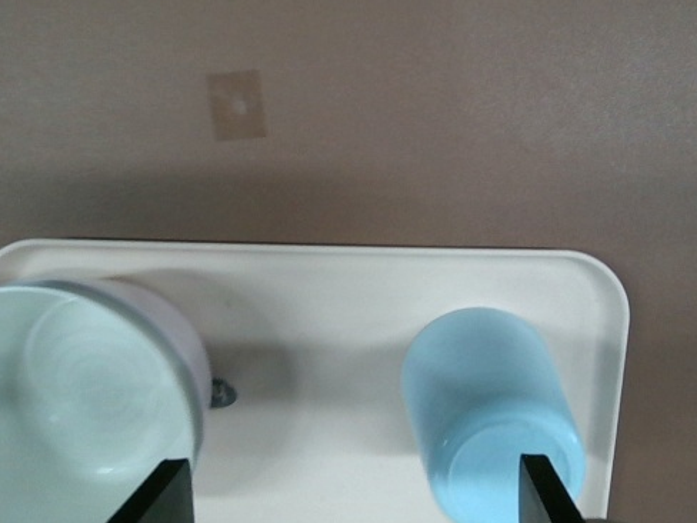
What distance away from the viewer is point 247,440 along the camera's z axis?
284mm

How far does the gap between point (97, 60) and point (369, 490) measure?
0.243 m

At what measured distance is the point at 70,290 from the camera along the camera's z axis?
0.699ft

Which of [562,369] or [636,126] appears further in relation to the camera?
[562,369]

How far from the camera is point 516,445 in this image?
180 mm

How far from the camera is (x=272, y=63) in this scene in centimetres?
24.8

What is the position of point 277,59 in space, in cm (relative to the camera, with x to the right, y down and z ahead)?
(-3.1, -9.0, 24.8)

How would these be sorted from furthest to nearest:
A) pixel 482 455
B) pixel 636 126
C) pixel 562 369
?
pixel 562 369
pixel 636 126
pixel 482 455

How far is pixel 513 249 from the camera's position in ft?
0.845

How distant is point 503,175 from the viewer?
251 mm

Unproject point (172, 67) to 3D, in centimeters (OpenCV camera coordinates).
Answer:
(-7.8, -8.6, 25.1)

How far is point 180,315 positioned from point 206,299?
0.014 metres

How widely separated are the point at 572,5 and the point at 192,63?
17.0 centimetres

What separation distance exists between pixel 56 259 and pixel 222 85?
0.371 ft

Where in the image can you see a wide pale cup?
[47, 423]

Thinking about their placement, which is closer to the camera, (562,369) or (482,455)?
(482,455)

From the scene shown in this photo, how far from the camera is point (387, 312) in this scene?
0.873 ft

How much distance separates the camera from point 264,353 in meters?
0.274
